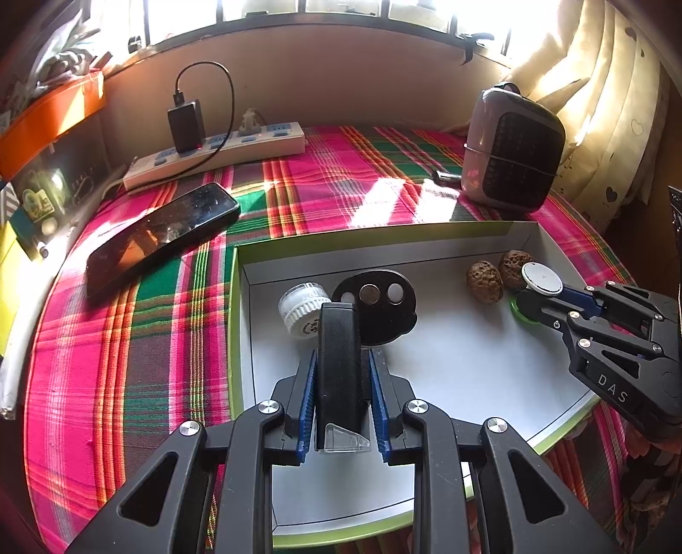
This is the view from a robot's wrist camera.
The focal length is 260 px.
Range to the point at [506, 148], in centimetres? 18.8 cm
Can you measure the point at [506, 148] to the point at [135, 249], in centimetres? 34.7 cm
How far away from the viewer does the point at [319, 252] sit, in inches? 6.0 in
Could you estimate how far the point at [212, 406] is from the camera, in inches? 4.6 in
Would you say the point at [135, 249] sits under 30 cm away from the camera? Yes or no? Yes
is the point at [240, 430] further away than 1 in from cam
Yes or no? Yes
